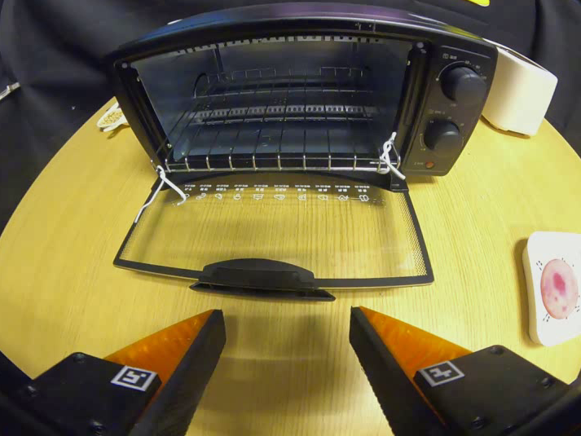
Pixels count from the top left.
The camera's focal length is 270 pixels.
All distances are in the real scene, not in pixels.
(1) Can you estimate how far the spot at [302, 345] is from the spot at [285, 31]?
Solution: A string stretched from the spot at [285, 31] to the spot at [302, 345] would measure 272 mm.
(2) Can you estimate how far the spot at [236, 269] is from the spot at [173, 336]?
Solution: A string stretched from the spot at [173, 336] to the spot at [236, 269] would measure 124 mm.
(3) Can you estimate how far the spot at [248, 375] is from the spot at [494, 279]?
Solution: A string stretched from the spot at [494, 279] to the spot at [248, 375] would measure 259 mm.
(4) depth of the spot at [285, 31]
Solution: The range from the camera to the spot at [285, 31] is 137 mm.
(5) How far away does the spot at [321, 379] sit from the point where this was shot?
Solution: The z-distance from the camera to the spot at [321, 379] is 178 mm.
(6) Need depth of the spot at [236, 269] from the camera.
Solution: Measured from the camera, the spot at [236, 269] is 236 mm away.
